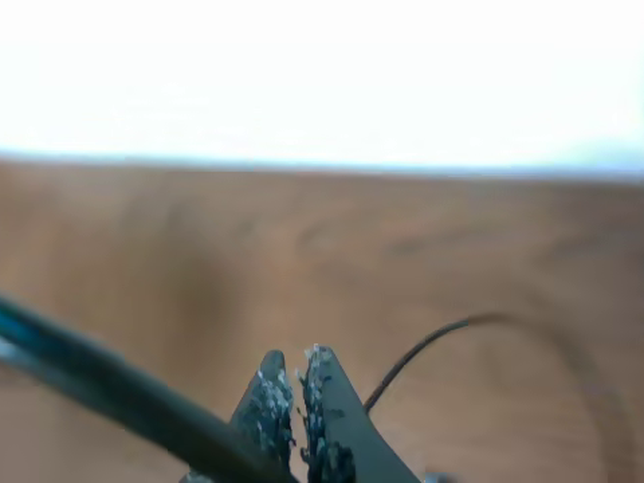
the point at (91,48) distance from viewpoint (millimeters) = 460
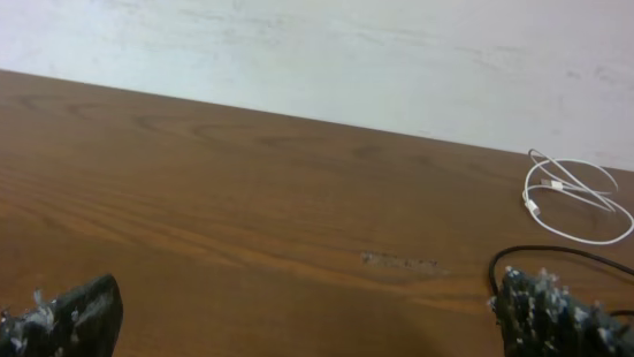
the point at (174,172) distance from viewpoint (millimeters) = 442
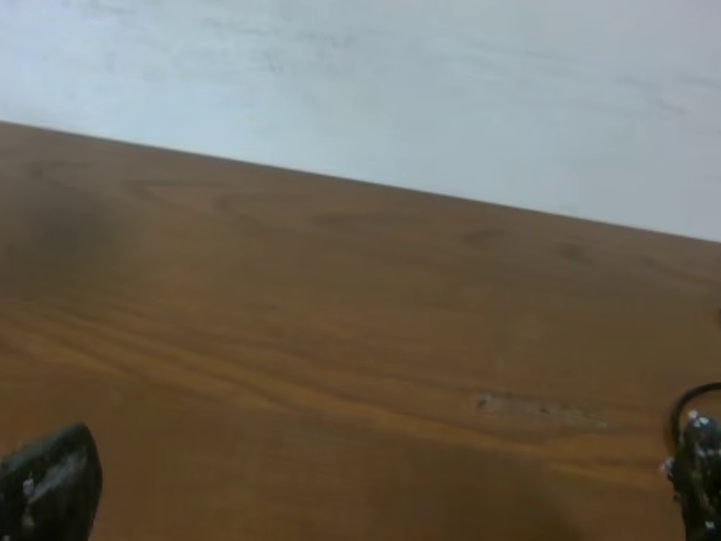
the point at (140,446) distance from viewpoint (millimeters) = 303
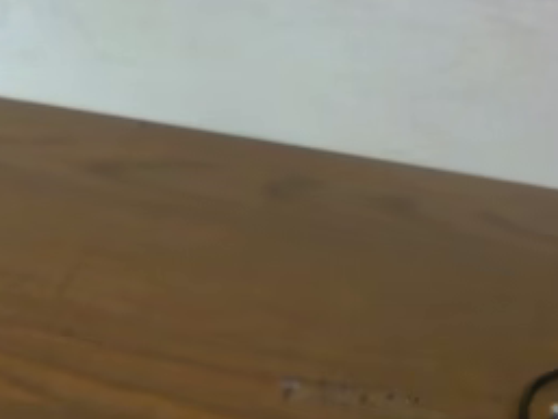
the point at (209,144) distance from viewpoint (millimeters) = 597
